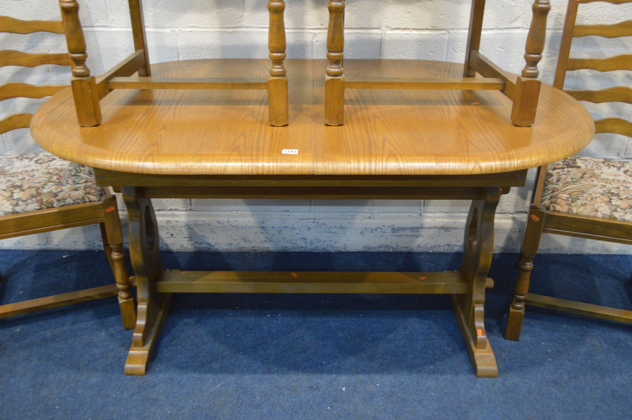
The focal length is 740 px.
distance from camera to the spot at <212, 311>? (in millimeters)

2453

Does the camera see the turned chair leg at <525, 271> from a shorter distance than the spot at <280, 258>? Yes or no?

yes

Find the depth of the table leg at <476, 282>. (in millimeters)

2251

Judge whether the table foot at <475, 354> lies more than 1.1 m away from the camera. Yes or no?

yes

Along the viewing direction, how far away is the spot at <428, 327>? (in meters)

2.385

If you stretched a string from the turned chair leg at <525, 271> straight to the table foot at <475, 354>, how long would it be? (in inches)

11.6

